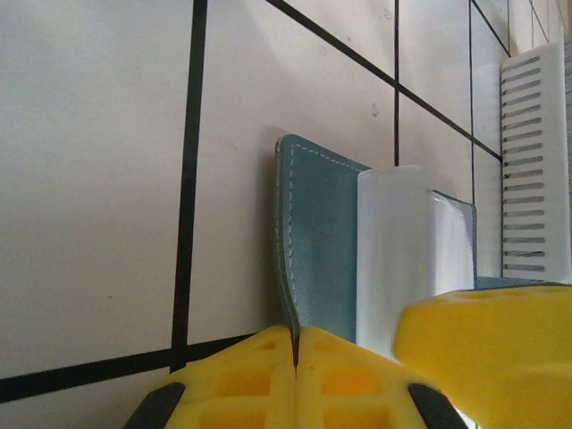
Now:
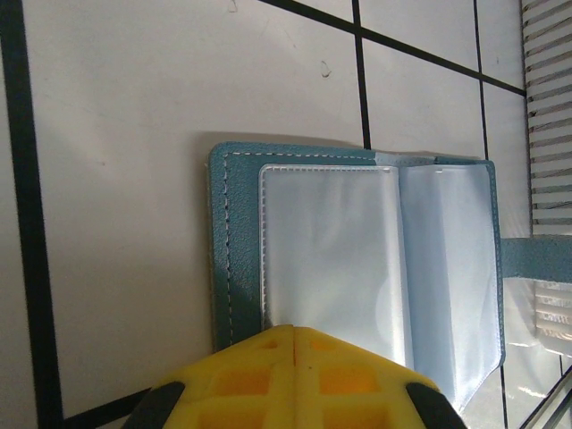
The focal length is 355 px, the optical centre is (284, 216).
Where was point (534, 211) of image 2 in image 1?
[504, 258]
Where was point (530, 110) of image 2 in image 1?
[505, 173]
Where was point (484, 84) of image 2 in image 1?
[475, 146]
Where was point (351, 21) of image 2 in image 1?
[393, 77]
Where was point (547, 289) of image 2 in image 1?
hidden
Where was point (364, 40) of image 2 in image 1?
[400, 94]
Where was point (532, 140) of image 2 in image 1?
[505, 198]
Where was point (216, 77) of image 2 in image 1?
[307, 101]
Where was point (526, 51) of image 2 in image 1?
[504, 125]
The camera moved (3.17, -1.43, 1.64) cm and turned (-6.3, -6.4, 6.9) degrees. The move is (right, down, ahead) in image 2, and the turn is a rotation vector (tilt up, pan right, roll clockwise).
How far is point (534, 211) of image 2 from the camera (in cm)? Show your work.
Match in image 1: (504, 258)
Lens distortion: small
Corrected for the turn = (504, 258) rotated by (6.3, 6.4, -6.9) degrees = (564, 189)
Disparity in x = 564 − 534 = 30 px
Pixels from centre = 564 − 284 = 280 px
Depth = (focal length × move right − pixels from centre × move ahead) / disparity = (355 × 3.17 − 280 × 1.64) / 30 = (1125.35 − 459.2) / 30 = 666.15 / 30 = 22.2 cm
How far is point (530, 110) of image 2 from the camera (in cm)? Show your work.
Match in image 1: (505, 173)
Lens distortion: small
Corrected for the turn = (505, 173) rotated by (6.3, 6.4, -6.9) degrees = (561, 96)
Disparity in x = 561 − 530 = 31 px
Pixels from centre = 561 − 284 = 277 px
Depth = (focal length × move right − pixels from centre × move ahead) / disparity = (355 × 3.17 − 277 × 1.64) / 31 = (1125.35 − 454.28) / 31 = 671.07 / 31 = 21.6 cm
